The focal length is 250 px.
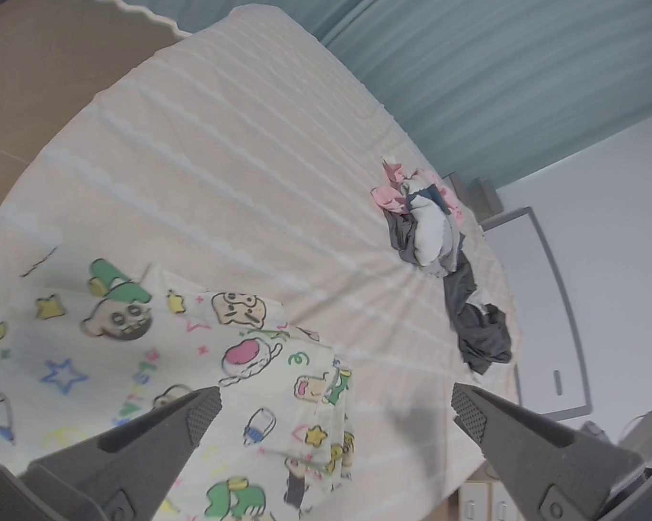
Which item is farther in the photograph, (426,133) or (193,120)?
(426,133)

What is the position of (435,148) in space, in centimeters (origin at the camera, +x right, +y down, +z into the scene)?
(75.3, -79.0, 154.3)

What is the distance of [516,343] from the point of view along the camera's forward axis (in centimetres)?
107.5

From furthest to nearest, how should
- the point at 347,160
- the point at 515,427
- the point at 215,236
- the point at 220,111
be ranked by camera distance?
1. the point at 347,160
2. the point at 220,111
3. the point at 215,236
4. the point at 515,427

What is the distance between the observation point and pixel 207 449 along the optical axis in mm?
141

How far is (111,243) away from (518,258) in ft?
6.623

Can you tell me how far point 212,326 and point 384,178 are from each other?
62.3 cm

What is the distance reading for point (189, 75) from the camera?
31.1 cm

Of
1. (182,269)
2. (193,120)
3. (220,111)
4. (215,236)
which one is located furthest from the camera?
(220,111)

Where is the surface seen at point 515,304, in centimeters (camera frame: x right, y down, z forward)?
(125.5, 28.5, 136.4)

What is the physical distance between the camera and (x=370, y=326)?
386mm

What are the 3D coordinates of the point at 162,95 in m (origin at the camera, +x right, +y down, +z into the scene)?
(-0.226, -0.228, 0.267)

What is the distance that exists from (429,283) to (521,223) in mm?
1531

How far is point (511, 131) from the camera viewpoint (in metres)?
1.323

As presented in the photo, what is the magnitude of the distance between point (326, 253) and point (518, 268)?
1717 mm

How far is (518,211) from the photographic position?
5.179 ft

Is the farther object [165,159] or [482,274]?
[482,274]

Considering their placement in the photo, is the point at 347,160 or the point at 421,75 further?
the point at 421,75

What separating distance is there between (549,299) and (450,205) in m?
1.248

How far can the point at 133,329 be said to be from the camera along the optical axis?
140 millimetres

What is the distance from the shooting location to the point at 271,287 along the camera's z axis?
0.287 metres

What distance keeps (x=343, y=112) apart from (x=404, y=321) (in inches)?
23.40

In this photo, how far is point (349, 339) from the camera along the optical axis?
0.343 meters
